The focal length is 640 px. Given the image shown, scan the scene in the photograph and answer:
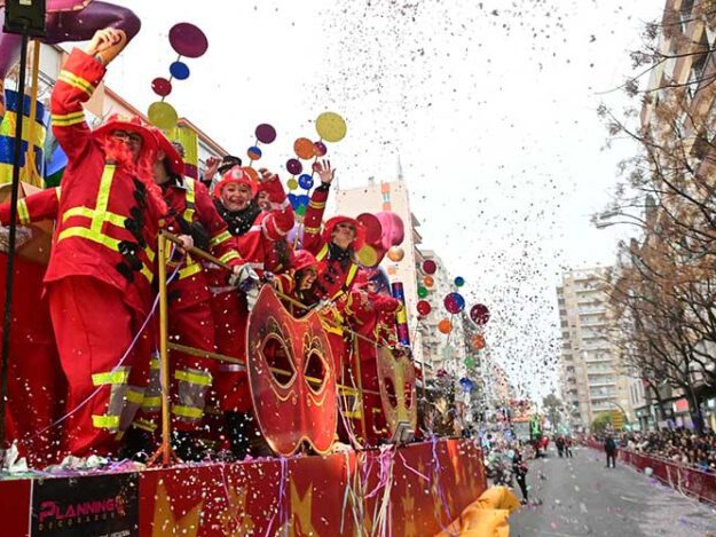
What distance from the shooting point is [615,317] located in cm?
2660

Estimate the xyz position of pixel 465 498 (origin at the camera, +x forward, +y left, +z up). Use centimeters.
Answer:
(866, -145, -310)

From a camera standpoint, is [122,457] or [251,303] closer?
[122,457]

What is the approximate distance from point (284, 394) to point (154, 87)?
340cm

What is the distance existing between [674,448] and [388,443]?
24.6 metres

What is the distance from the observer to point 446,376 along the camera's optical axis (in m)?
11.0

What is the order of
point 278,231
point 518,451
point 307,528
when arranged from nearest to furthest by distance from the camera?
point 307,528
point 278,231
point 518,451

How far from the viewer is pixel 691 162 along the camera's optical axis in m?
14.4

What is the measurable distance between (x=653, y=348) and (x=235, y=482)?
3218 cm

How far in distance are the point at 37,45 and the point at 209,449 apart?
234cm

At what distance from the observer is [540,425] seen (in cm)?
4558

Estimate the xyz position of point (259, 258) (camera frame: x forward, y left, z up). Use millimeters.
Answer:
(4357, 679, 71)

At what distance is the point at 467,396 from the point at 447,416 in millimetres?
8256

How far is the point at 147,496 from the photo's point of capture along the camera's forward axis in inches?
81.8

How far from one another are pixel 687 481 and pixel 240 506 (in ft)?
62.0

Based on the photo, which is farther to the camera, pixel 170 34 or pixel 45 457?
pixel 170 34

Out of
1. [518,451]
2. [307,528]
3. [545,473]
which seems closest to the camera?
[307,528]

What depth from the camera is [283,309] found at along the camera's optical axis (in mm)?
3602

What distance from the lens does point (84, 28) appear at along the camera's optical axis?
3926mm

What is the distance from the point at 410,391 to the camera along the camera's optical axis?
652 centimetres

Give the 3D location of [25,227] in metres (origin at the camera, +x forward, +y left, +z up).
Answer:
(2.85, 1.52, 0.19)

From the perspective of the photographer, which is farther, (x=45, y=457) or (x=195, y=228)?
(x=195, y=228)

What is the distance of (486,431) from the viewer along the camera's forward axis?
1854 cm
